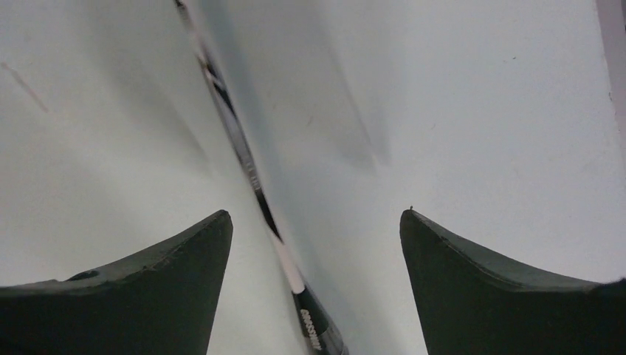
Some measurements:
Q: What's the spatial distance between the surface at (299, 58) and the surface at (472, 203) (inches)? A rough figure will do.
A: roughly 5 in
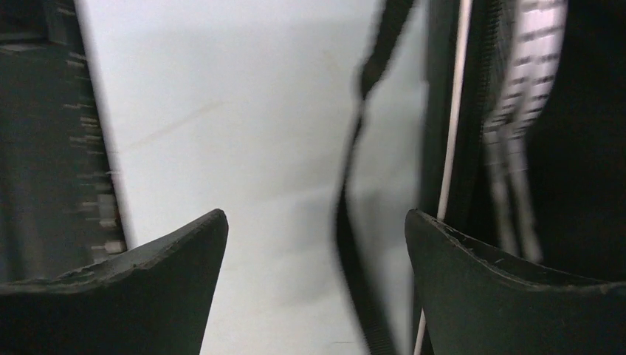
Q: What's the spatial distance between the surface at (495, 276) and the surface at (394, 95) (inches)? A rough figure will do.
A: roughly 9 in
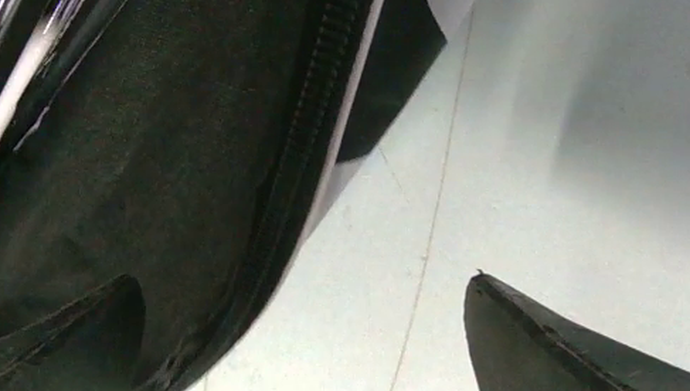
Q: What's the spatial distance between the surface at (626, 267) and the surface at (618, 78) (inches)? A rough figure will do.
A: roughly 2 in
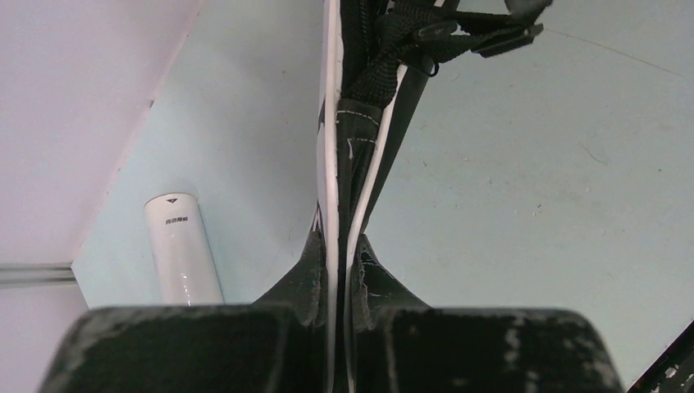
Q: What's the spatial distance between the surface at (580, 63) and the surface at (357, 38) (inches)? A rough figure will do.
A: roughly 10 in
